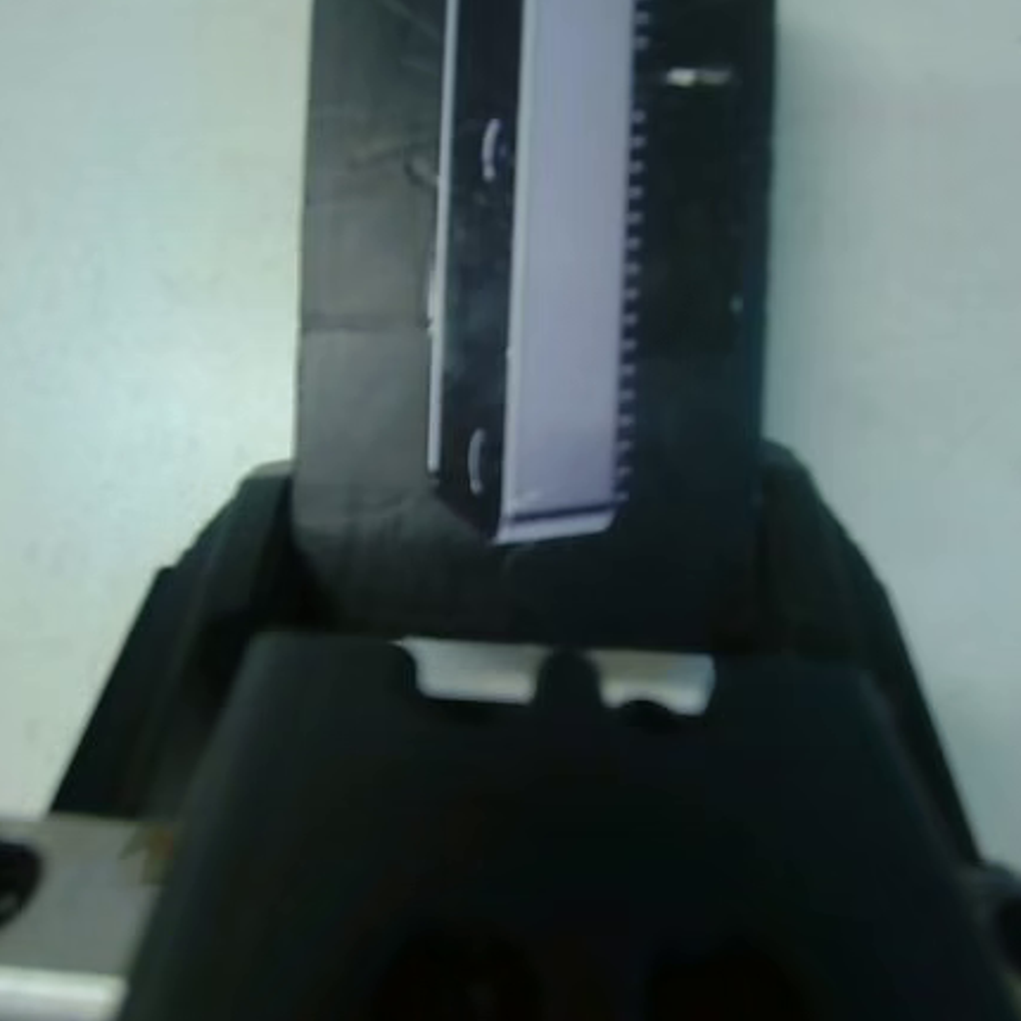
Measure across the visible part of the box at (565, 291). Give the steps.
True span: about 5.8 cm
Endpoints: (303, 282), (763, 299)
Span in the image = sqrt((763 - 303)^2 + (299 - 282)^2) = 460 px
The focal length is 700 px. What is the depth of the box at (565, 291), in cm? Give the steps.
Distance = focal length * true span / span in the image = 700 * 5.8 / 460 = 8.8 cm
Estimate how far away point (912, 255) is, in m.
0.131
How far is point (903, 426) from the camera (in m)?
0.130
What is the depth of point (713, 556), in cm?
8.5
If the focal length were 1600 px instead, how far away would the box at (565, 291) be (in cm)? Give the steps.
Distance = focal length * true span / span in the image = 1600 * 5.8 / 460 = 20.2 cm
